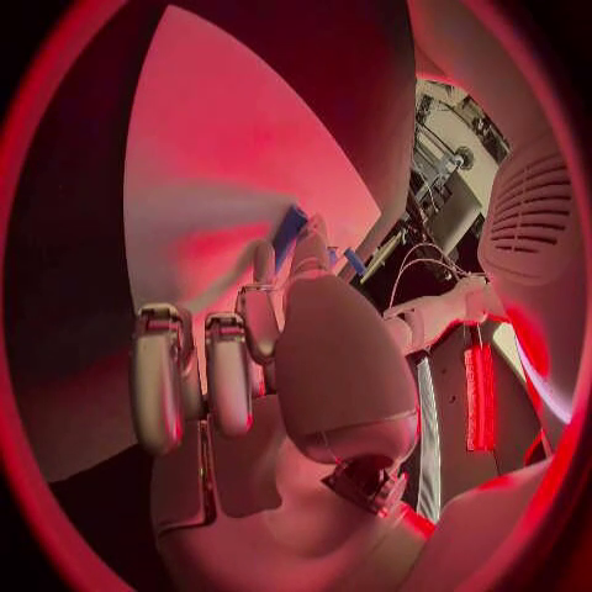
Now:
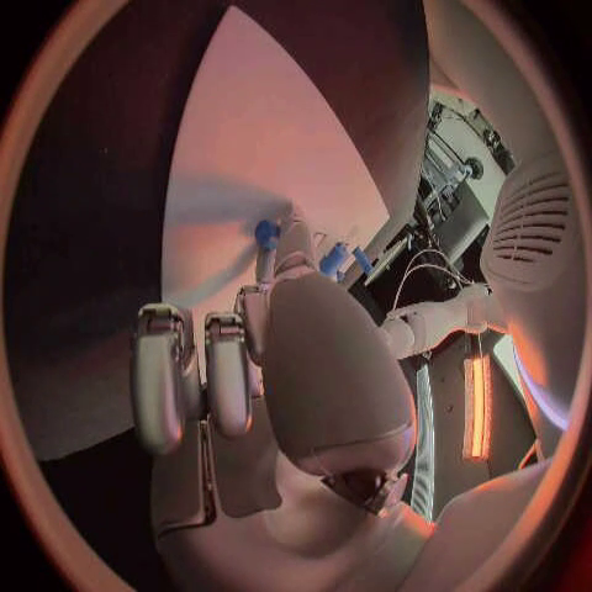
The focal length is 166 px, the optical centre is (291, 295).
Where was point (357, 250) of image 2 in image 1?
[348, 252]
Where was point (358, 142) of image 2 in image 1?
[343, 142]
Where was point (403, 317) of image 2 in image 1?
[401, 315]
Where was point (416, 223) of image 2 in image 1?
[409, 218]
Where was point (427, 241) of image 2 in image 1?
[421, 234]
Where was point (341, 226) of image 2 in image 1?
[331, 227]
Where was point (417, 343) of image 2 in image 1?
[415, 339]
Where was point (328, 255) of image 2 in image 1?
hidden
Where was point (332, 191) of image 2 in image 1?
[320, 193]
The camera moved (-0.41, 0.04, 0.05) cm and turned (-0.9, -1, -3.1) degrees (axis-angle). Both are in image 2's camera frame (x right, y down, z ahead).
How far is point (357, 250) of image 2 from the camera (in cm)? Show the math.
Same point in image 1: (348, 252)
Lens distortion: too large to triangulate
Depth ≈ 27.1 cm
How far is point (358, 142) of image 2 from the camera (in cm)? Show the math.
Same point in image 1: (343, 142)
Lens distortion: too large to triangulate
Depth ≈ 10.2 cm
